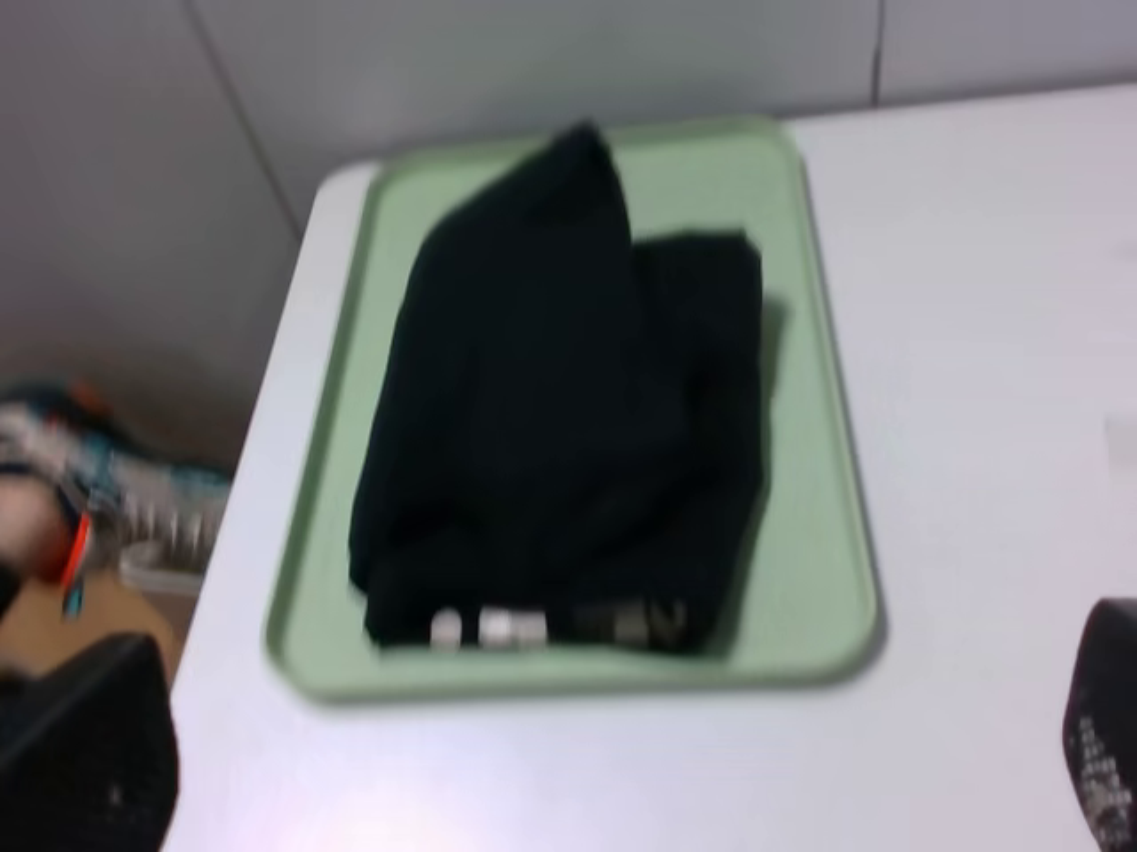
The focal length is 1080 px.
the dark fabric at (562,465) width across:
17.1 centimeters
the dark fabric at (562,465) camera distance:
43.7 centimeters
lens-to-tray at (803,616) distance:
43.1 centimeters
